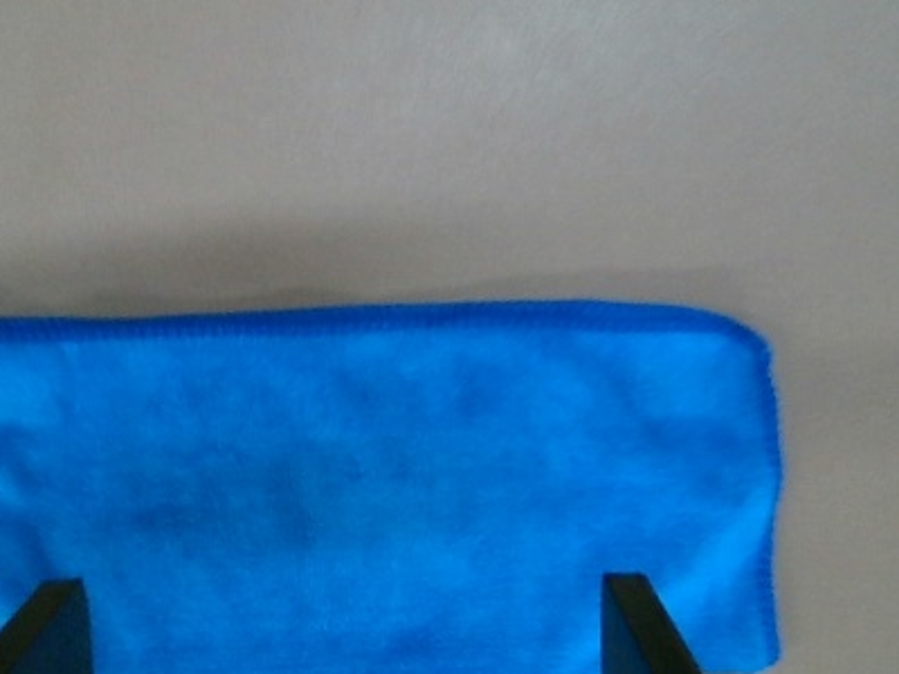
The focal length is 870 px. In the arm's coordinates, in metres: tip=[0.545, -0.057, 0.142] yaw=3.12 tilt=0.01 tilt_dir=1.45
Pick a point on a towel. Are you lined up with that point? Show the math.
Towel: at (351, 499)
Where the gripper would land: (368, 397)
Error right in the picture ≈ -0.006 m
Error up in the picture ≈ -0.037 m
Picture right, in the arm's axes = (cos(yaw), sin(yaw)) = (cos(3.12), sin(3.12)) = (-1.000, 0.022)
Picture up, in the arm's axes = (-sin(yaw), cos(yaw)) = (-0.022, -1.000)
Move = error right × picture right + error up × picture up = -0.006 × (-1.000, 0.022) + (-0.037) × (-0.022, -1.000) = (0.007, 0.037) m
New position = tip + move = (0.545, -0.057) + (0.007, 0.037) = (0.552, -0.020) m
Length of the move = √(0.007² + 0.037²) = 0.038 m
Lined up (within 0.02 m)? 0.038 ≥ 0.02, so no
